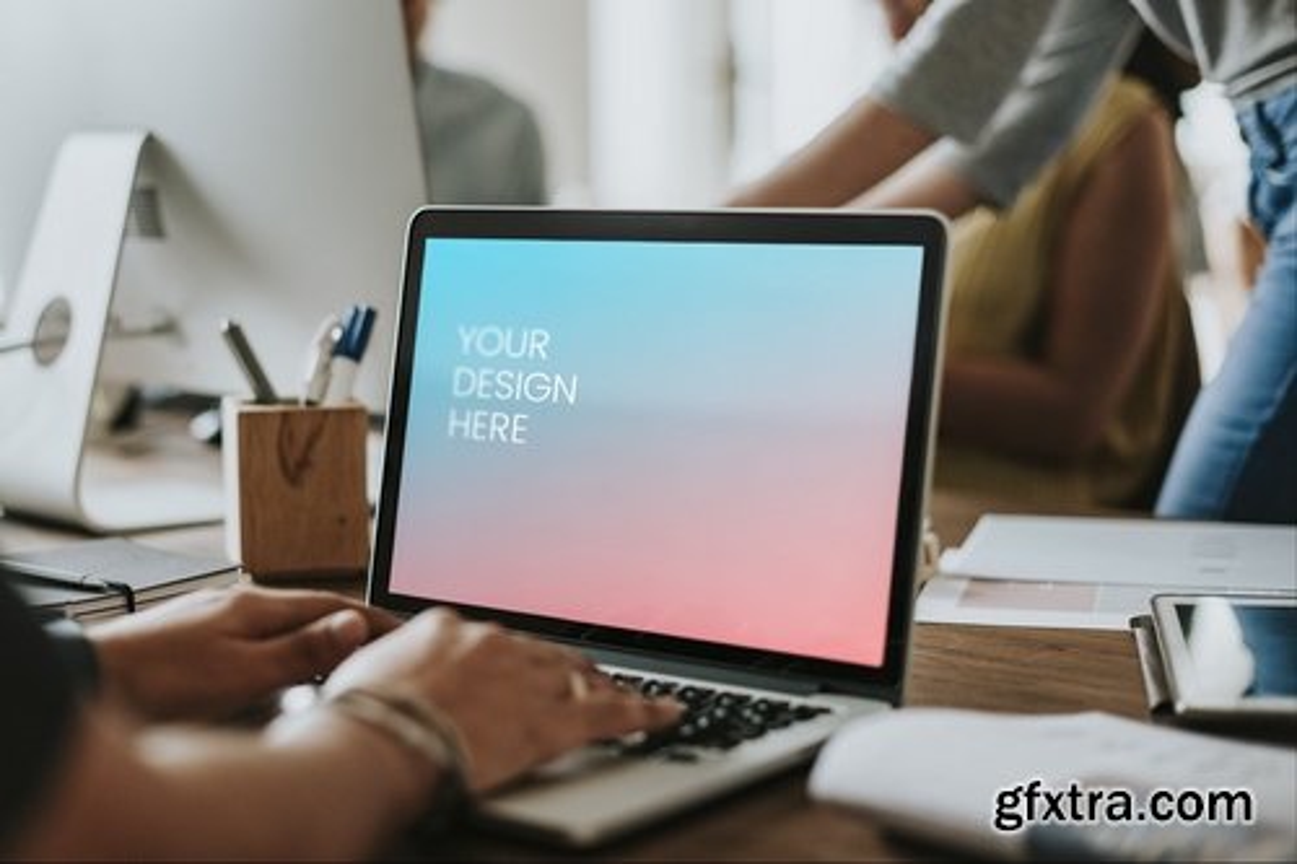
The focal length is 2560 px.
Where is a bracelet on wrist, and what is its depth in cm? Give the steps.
Location: (408, 735)
Edge pixels: (299, 694), (468, 792)
Size in pixels = √((468 − 299)² + (792 − 694)²) = 195 px
True size ≈ 7.5 cm
Distance from the camera = focal length × true size / size in pixels = 2560 × 7.5 / 195 = 98.5 cm
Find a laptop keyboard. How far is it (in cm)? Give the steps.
Location: (712, 717)
Edge pixels: (621, 745), (826, 712)
Size in pixels = √((826 − 621)² + (745 − 712)²) = 208 px
True size ≈ 8.6 cm
Distance from the camera = focal length × true size / size in pixels = 2560 × 8.6 / 208 = 105.8 cm
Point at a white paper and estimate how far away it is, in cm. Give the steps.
Location: (1031, 603)
Edge pixels: (919, 600), (1147, 605)
Size in pixels = √((1147 − 919)² + (605 − 600)²) = 228 px
True size ≈ 11.8 cm
Distance from the camera = focal length × true size / size in pixels = 2560 × 11.8 / 228 = 132.5 cm
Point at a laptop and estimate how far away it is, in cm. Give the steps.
Location: (670, 473)
Edge pixels: (623, 214), (722, 790)
Size in pixels = √((722 − 623)² + (790 − 214)²) = 584 px
True size ≈ 26.5 cm
Distance from the camera = focal length × true size / size in pixels = 2560 × 26.5 / 584 = 116.2 cm
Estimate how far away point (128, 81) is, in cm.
160.9
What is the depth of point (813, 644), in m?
1.112
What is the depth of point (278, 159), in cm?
155.6
